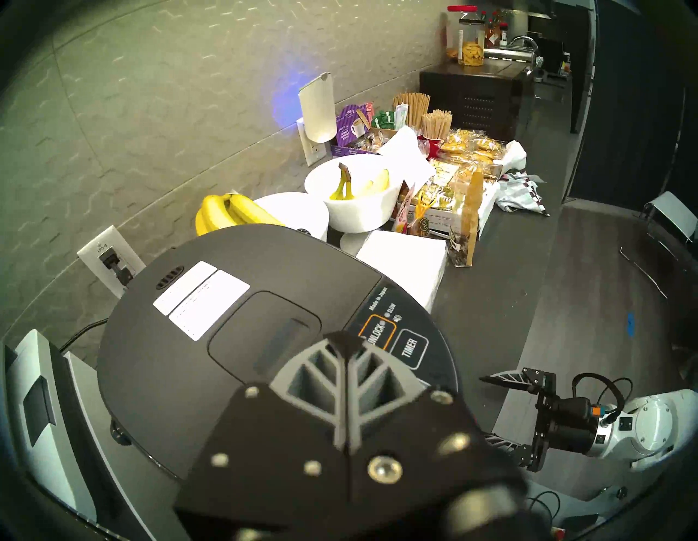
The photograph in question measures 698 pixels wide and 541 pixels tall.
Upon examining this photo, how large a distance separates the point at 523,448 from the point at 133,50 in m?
0.802

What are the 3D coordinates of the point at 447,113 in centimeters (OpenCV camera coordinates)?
(35.1, -54.3, 87.0)

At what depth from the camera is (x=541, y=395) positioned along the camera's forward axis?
0.356 meters

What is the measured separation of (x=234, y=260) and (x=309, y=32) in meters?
0.610

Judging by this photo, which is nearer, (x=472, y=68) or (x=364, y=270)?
(x=364, y=270)

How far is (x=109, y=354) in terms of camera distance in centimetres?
17.3

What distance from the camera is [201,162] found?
1.535 ft

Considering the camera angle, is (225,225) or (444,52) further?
(444,52)

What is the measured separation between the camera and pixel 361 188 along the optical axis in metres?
0.648

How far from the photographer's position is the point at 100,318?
40.3cm

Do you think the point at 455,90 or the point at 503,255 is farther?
the point at 455,90

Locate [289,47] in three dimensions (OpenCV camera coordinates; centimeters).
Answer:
(-12.3, -47.5, 50.4)

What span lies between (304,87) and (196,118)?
0.728 feet

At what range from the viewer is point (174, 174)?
43.6cm

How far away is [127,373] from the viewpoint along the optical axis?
0.159m

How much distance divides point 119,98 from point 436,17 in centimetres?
117.3

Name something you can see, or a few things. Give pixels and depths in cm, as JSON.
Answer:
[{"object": "lid", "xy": [264, 272], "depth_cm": 20.1}]

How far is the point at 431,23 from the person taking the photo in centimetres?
86.7
